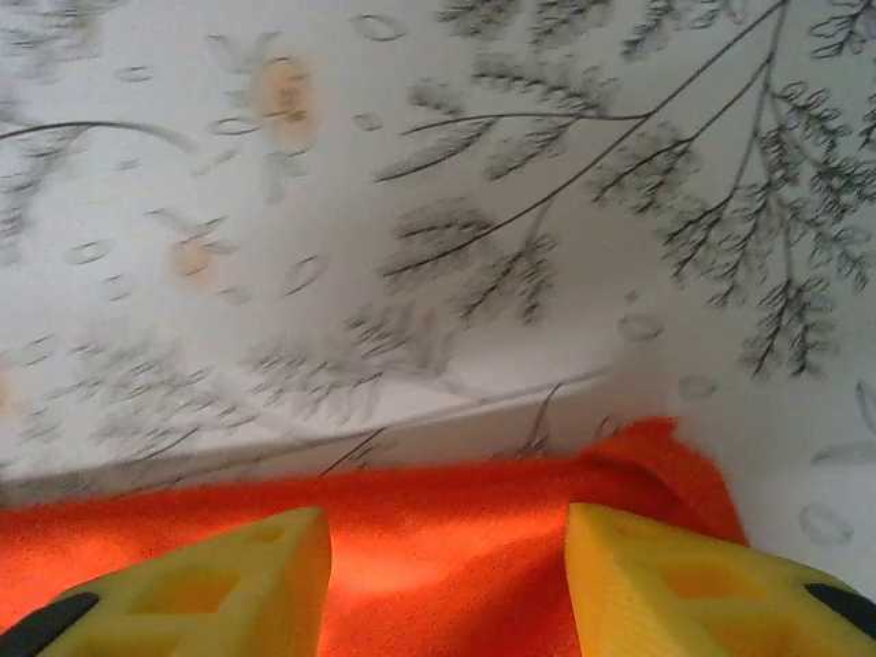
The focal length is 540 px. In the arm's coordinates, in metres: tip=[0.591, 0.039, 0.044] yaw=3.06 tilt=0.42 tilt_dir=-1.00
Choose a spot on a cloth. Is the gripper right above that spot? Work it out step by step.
Cloth: at (448, 567)
Where the gripper would land: (466, 498)
Gap right in the image ≈ -0.004 m
Gap up in the image ≈ -0.016 m
Image right, in the arm's axes = (cos(yaw), sin(yaw)) = (cos(3.06), sin(3.06)) = (-0.997, 0.082)
Image up, in the arm's axes = (-sin(yaw), cos(yaw)) = (-0.082, -0.997)
Move = gap right × image right + gap up × image up = -0.004 × (-0.997, 0.082) + (-0.016) × (-0.082, -0.997) = (0.005, 0.016) m
Goal = tip + move = (0.591, 0.039) + (0.005, 0.016) = (0.596, 0.055) m
Length of the move = √(0.005² + 0.016²) = 0.017 m
Lined up (within 0.02 m)? 0.017 < 0.02, so yes
